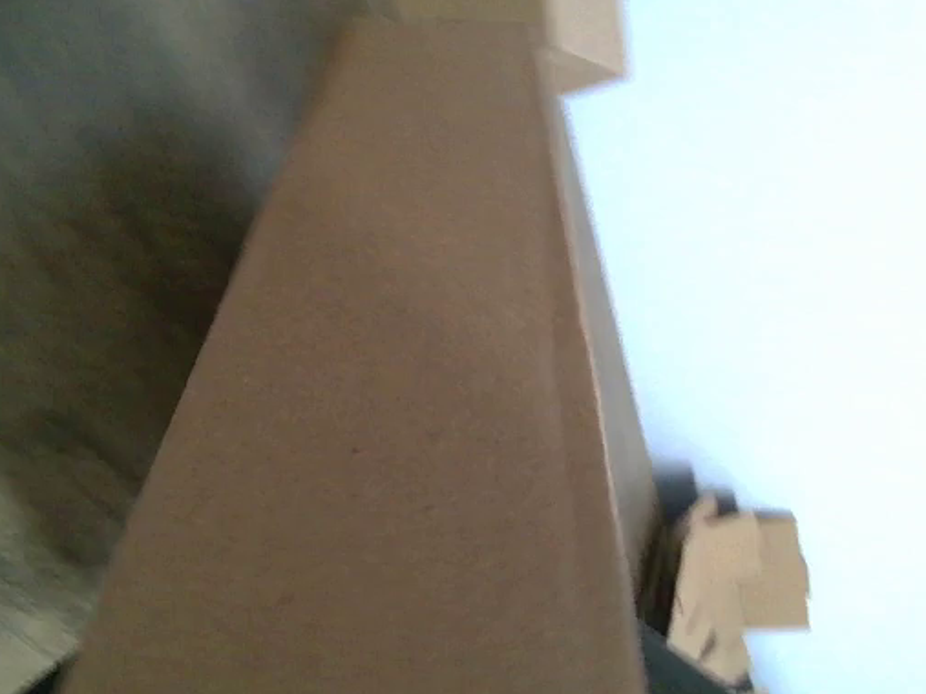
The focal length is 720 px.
Distance from the fingertips to the box seen at (366,616): 33mm.
